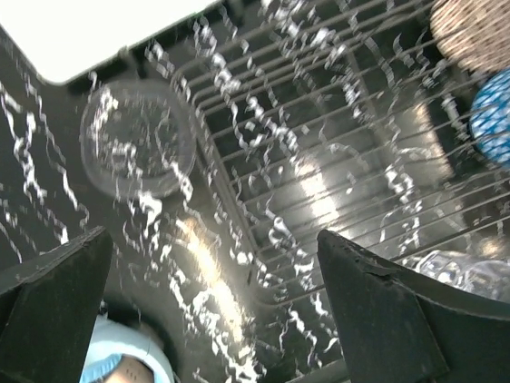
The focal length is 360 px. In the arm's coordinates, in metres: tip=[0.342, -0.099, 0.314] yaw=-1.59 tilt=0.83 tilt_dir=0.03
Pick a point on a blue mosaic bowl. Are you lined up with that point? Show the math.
Blue mosaic bowl: at (490, 119)
Spot straight below the gripper: (230, 196)
Gap right in the picture ≈ 0.289 m
Gap up in the picture ≈ 0.092 m
Picture right, in the arm's axes = (cos(yaw), sin(yaw)) = (cos(-1.59), sin(-1.59)) = (-0.019, -1.000)
Picture up, in the arm's axes = (-sin(yaw), cos(yaw)) = (1.000, -0.019)
Move = gap right × picture right + gap up × picture up = 0.289 × (-0.019, -1.000) + 0.092 × (1.000, -0.019) = (0.087, -0.291) m
Target = tip + move = (0.342, -0.099) + (0.087, -0.291) = (0.429, -0.390) m
Length of the move = √(0.087² + (-0.291)²) = 0.304 m
Lined up (within 0.02 m)? 0.304 ≥ 0.02, so no
